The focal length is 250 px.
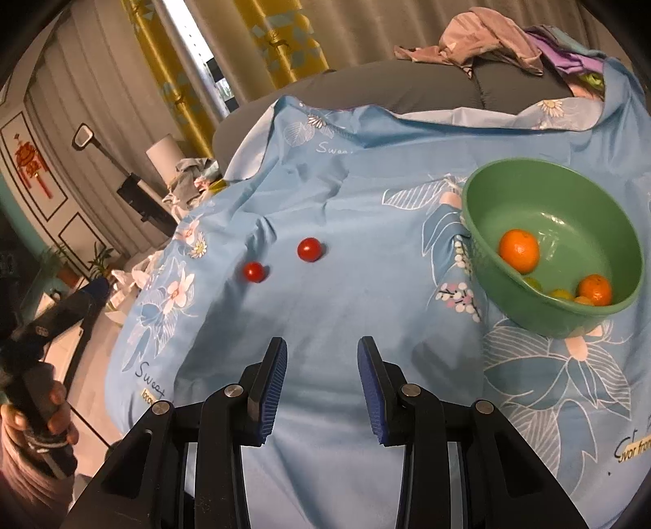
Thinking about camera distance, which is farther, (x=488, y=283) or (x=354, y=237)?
(x=354, y=237)

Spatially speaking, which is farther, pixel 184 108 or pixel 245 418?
pixel 184 108

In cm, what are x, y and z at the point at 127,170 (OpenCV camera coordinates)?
(-126.8, -69.7, 112.8)

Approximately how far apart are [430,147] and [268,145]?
41.4cm

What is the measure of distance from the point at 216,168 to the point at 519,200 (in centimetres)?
82.4

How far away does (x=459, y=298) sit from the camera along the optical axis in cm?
18.2

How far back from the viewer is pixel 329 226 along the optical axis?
355mm

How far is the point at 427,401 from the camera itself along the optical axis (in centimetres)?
7.1

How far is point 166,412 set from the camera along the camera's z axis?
6.2 cm

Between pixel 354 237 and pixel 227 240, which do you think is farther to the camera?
pixel 227 240

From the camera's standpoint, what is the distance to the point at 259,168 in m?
0.64

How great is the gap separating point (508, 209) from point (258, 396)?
31.1cm

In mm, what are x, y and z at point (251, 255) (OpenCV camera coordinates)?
(-106, -34, 351)

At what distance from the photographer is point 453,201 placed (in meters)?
0.27

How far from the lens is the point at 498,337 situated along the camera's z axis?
176mm

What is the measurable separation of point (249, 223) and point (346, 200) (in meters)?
0.17

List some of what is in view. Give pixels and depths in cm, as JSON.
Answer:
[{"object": "green bowl", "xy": [480, 248], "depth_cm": 15.9}, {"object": "light-blue floral sheet", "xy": [346, 293], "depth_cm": 27.3}]

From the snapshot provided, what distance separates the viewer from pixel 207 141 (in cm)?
103.3
